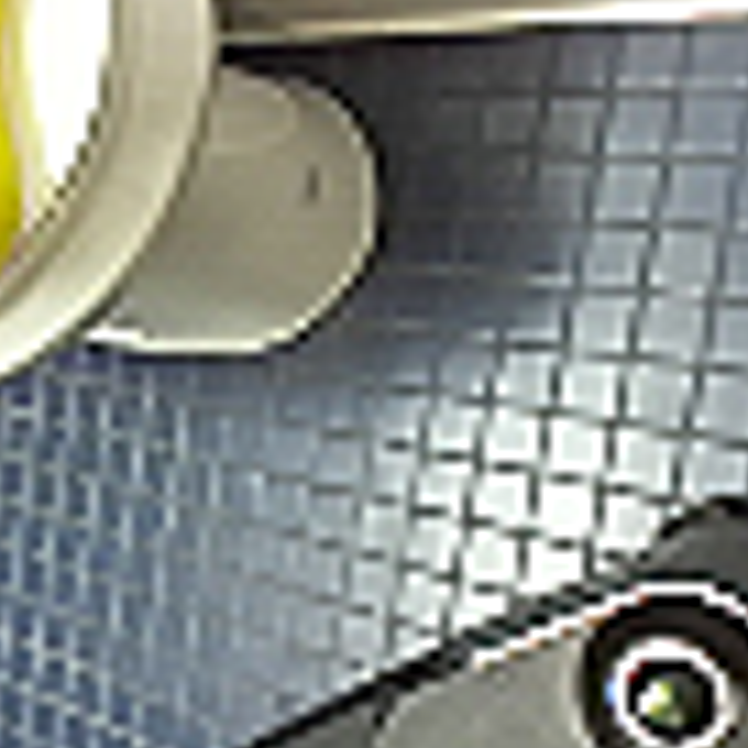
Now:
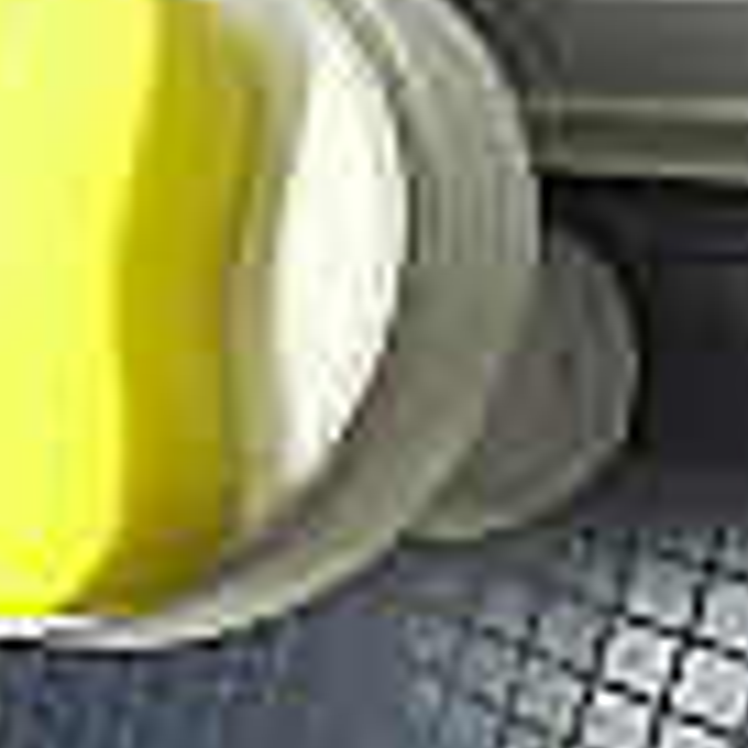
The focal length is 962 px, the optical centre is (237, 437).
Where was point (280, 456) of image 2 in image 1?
[45, 167]
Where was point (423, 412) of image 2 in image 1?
[144, 136]
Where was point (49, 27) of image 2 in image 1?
out of view
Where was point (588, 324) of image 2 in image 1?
[328, 148]
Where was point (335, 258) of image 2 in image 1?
[67, 28]
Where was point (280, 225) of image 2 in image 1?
[31, 13]
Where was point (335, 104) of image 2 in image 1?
out of view
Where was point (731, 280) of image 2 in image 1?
[439, 108]
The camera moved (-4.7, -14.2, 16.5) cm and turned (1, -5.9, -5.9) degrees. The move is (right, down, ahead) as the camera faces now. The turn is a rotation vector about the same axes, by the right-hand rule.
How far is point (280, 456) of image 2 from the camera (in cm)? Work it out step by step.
In image 1: (45, 167)
Lens distortion: small
With the camera's turn undone = (45, 167) rotated by (-1, 5.9, 5.9) degrees = (174, 176)
Shift in y = 176 - 456 = -280 px
Pixels from centre = 176 - 437 = -261 px
Depth = (focal length × move down - pixels from centre × move ahead) / shift = (962 × (-14.2) - (-261) × 16.5) / (-280) = (-13660.4 - (-4306.5)) / (-280) = -9353.9 / (-280) = 33.4 cm
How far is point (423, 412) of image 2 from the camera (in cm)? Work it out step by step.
In image 1: (144, 136)
Lens distortion: small
With the camera's turn undone = (144, 136) rotated by (-1, 5.9, 5.9) degrees = (274, 152)
Shift in y = 152 - 412 = -260 px
Pixels from centre = 152 - 437 = -285 px
Depth = (focal length × move down - pixels from centre × move ahead) / shift = (962 × (-14.2) - (-285) × 16.5) / (-260) = (-13660.4 - (-4702.5)) / (-260) = -8957.9 / (-260) = 34.5 cm
